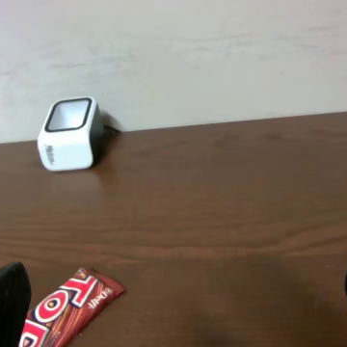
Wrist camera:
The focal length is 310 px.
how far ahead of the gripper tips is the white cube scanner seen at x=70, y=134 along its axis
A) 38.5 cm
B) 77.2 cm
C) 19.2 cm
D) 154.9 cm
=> A
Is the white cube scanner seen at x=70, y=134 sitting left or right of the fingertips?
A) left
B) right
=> A
